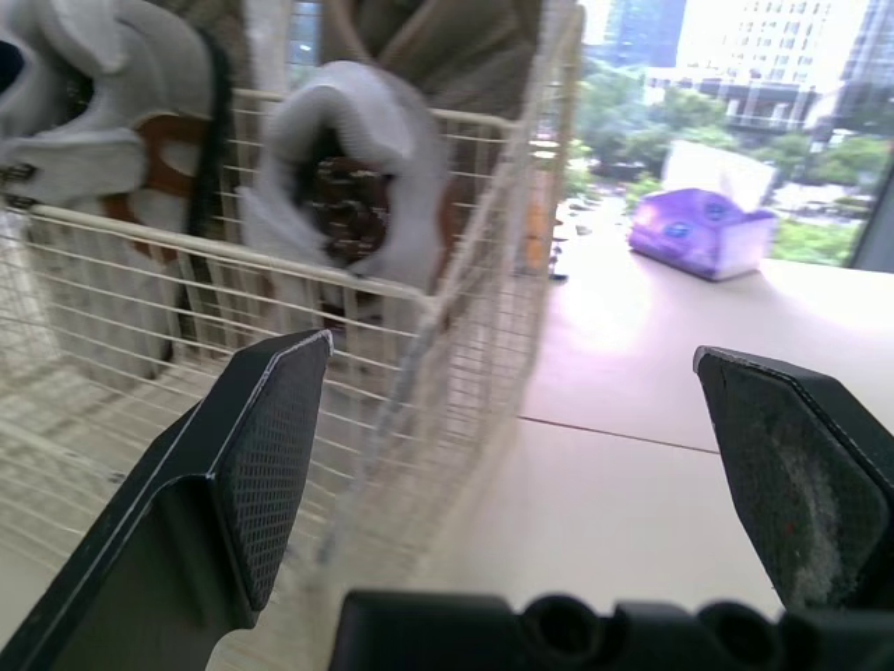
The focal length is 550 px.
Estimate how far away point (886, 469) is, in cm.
6.0
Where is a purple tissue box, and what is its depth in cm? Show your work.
Location: (696, 231)
Edge pixels: (635, 210), (766, 254)
Apparent span = √((766 - 635)² + (254 - 210)²) = 138 px
Actual span ≈ 15.7 cm
Depth = focal length × actual span / apparent span = 550 × 15.7 / 138 = 62.6 cm
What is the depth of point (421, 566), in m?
0.212
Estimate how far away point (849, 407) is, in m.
0.070
